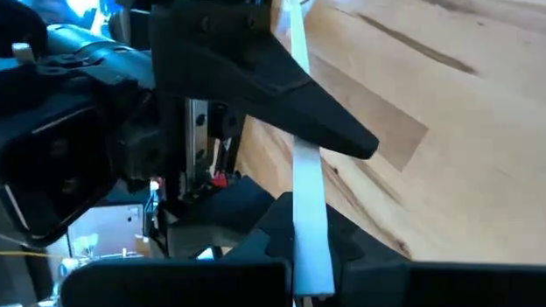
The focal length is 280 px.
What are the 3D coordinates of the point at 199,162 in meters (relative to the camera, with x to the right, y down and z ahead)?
(-0.037, 0.005, 0.145)

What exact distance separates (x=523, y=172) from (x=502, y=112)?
3.7 centimetres

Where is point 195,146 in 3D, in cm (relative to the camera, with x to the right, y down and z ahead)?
(-3.8, -0.3, 13.8)

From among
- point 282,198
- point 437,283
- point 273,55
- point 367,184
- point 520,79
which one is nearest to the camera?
point 437,283

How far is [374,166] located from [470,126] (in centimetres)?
9.0

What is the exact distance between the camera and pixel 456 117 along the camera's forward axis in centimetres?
19.3

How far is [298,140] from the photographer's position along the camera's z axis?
10.5 centimetres

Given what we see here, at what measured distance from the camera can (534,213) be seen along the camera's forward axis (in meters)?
0.155

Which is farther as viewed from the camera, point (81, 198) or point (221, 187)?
point (221, 187)

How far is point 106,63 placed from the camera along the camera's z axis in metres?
0.133

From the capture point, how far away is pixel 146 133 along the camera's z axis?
12.8 centimetres

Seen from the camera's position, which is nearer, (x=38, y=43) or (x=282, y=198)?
(x=282, y=198)

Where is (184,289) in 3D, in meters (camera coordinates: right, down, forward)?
(-0.011, 0.017, 0.035)

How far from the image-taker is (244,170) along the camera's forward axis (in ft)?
1.877

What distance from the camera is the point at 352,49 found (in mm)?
289

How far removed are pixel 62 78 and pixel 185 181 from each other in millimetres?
69

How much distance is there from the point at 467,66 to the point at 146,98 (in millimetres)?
198

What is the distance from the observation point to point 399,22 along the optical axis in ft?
0.775

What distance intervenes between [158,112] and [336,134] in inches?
3.12

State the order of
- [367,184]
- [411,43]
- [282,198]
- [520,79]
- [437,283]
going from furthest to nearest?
1. [367,184]
2. [411,43]
3. [520,79]
4. [282,198]
5. [437,283]

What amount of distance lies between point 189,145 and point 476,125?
0.178m

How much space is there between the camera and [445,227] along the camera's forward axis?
0.199 m

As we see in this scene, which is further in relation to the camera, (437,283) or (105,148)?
(105,148)
